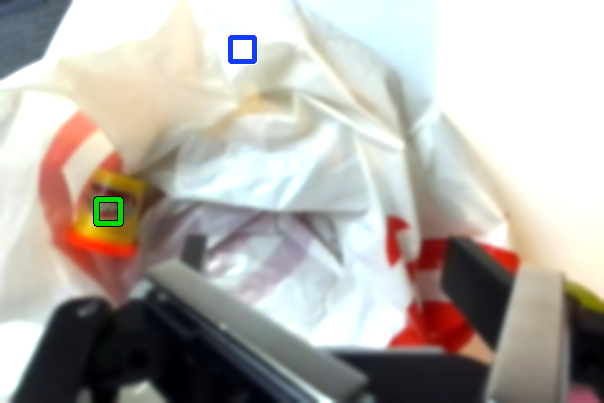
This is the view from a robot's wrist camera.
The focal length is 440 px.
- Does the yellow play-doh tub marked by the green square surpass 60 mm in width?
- No.
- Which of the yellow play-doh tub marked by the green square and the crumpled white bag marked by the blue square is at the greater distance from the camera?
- The yellow play-doh tub.
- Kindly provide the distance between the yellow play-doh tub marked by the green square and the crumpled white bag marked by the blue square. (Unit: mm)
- 146 mm.
